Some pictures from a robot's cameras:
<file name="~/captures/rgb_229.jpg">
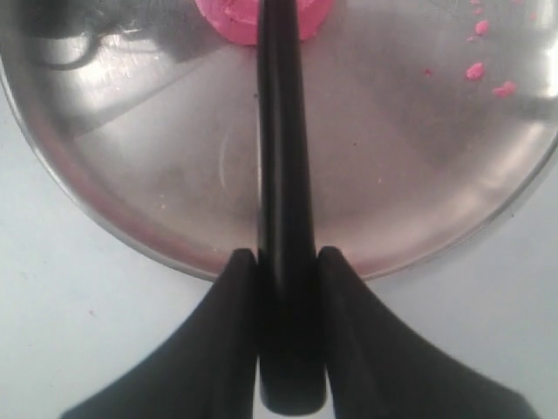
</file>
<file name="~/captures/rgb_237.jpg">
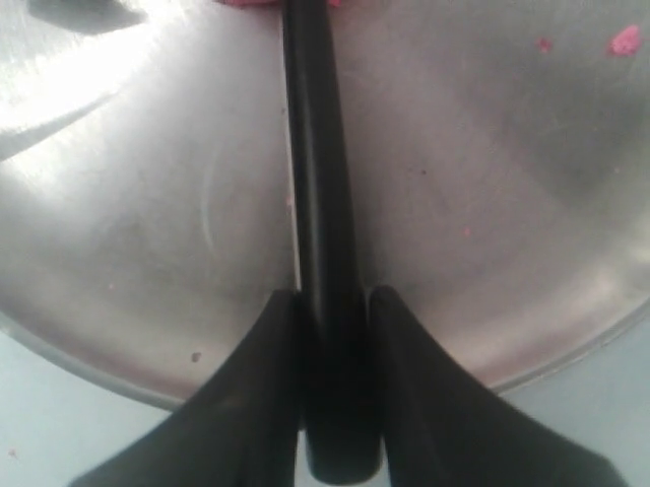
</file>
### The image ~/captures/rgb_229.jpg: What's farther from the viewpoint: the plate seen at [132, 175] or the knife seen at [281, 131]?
The plate.

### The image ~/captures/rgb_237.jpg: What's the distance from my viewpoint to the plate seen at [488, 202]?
The camera is 5.5 inches from the plate seen at [488, 202].

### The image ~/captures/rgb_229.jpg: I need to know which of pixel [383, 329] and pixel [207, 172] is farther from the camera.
Pixel [207, 172] is more distant.

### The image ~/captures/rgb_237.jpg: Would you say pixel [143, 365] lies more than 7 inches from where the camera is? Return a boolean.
false

